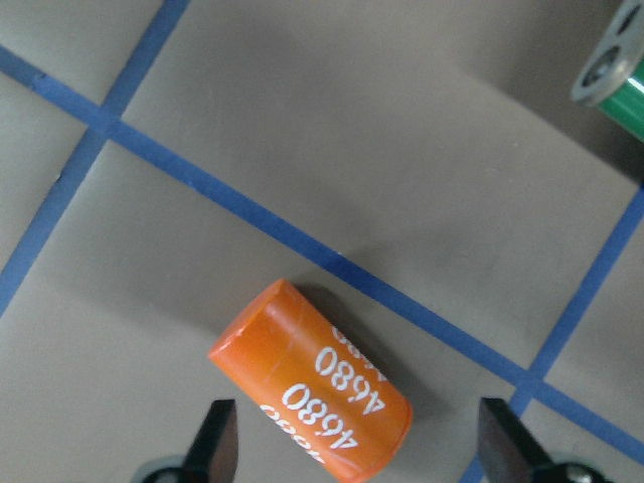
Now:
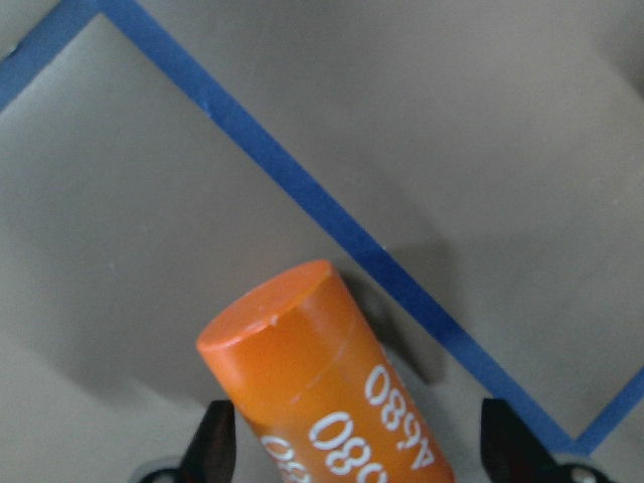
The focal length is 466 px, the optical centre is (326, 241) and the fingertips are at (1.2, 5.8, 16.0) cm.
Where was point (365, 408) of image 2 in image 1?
[317, 378]
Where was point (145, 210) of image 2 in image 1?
[165, 263]
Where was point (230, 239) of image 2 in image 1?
[227, 271]
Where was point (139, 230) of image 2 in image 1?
[164, 278]
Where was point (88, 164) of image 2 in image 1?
[121, 240]
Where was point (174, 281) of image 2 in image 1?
[194, 309]
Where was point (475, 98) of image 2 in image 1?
[381, 129]
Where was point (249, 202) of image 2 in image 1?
[234, 242]
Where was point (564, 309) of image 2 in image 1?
[490, 269]
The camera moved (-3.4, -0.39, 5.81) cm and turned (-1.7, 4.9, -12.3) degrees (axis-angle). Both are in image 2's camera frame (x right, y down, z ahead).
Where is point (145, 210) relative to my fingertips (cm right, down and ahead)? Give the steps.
In image 1: (165, 263)
Lens distortion: small
Corrected for the turn = (165, 263) rotated by (1.7, -4.9, 12.3) degrees = (120, 209)
Shift in x = 120 - 145 = -25 px
Pixels from centre = 120 - 326 = -206 px
Depth = (focal length · move right - pixels from centre · move ahead) / shift = (466 · (-3.4) - (-206) · 5.81) / (-25) = (-1584.4 - (-1196.86)) / (-25) = -387.54 / (-25) = 15.5 cm
Right of the camera = (x - centre x) · depth / focal length = (145 - 326) · 15.5 / 466 = -6.0 cm
Down from the camera = (y - centre y) · depth / focal length = (210 - 241) · 15.5 / 466 = -1.0 cm
From the fingertips = (right, down, depth) - fingertips = (-6.0, -1.0, 15.5) - (1.2, 5.8, 16.0) = (-7.2, -6.8, -0.5) cm
If I closed now, would that point be between the fingertips? no
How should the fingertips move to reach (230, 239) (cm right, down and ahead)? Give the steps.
In image 1: (227, 271)
Lens distortion: small
Corrected for the turn = (227, 271) rotated by (1.7, -4.9, 12.3) degrees = (182, 231)
Shift in x = 182 - 230 = -48 px
Pixels from centre = 182 - 326 = -144 px
Depth = (focal length · move right - pixels from centre · move ahead) / shift = (466 · (-3.4) - (-144) · 5.81) / (-48) = (-1584.4 - (-836.64)) / (-48) = -747.76 / (-48) = 15.6 cm
Right of the camera = (x - centre x) · depth / focal length = (230 - 326) · 15.6 / 466 = -3.2 cm
Down from the camera = (y - centre y) · depth / focal length = (239 - 241) · 15.6 / 466 = -0.1 cm
From the fingertips = (right, down, depth) - fingertips = (-3.2, -0.1, 15.6) - (1.2, 5.8, 16.0) = (-4.4, -5.9, -0.4) cm
If I closed now, would that point be between the fingertips? no
